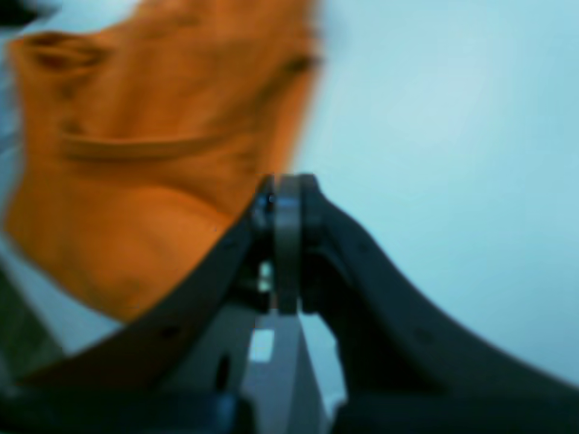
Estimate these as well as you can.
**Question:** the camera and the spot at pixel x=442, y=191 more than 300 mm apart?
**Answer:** nope

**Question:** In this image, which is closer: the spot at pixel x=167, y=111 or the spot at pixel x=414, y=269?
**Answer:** Of the spot at pixel x=167, y=111 and the spot at pixel x=414, y=269, nearest the camera position is the spot at pixel x=414, y=269.

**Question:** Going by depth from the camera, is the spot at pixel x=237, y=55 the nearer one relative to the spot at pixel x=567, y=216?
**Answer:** nope

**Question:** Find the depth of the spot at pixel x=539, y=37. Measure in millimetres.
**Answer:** Along the camera's viewing axis, the spot at pixel x=539, y=37 is 144 mm out.

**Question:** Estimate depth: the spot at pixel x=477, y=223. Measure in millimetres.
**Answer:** Along the camera's viewing axis, the spot at pixel x=477, y=223 is 143 mm out.

